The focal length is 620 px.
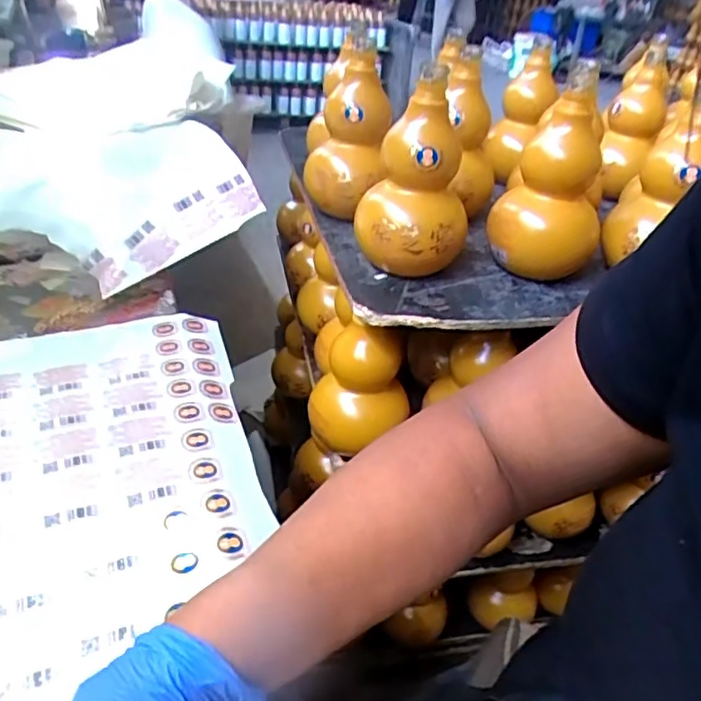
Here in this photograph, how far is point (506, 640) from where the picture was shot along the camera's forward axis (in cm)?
42.4

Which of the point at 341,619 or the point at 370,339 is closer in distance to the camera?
the point at 341,619

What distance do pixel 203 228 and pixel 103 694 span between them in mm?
503

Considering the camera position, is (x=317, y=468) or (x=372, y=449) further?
(x=317, y=468)

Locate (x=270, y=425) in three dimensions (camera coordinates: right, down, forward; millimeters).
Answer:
(-155, 146, 1203)

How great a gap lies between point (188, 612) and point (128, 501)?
0.203 metres

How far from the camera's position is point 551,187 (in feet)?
1.843

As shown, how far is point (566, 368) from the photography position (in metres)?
0.290

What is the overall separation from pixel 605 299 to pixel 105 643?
322mm

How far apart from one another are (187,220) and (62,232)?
121mm

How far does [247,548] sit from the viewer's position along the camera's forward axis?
0.407 m

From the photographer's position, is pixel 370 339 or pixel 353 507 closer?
pixel 353 507

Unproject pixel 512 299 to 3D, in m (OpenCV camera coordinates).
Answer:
(0.147, -0.046, 0.563)

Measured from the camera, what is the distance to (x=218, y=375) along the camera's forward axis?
57.1 centimetres

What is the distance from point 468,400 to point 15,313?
0.508 metres

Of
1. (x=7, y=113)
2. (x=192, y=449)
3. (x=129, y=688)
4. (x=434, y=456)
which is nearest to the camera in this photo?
(x=129, y=688)

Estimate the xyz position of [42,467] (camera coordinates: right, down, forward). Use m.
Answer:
(-0.223, 0.085, 0.450)

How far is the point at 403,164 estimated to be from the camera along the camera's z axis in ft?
1.757

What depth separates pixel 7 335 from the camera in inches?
23.57

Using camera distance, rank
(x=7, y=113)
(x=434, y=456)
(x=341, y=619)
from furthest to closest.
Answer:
(x=7, y=113)
(x=434, y=456)
(x=341, y=619)

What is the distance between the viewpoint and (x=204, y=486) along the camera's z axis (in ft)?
1.461

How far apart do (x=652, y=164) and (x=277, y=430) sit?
2.630 ft

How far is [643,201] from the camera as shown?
587 mm
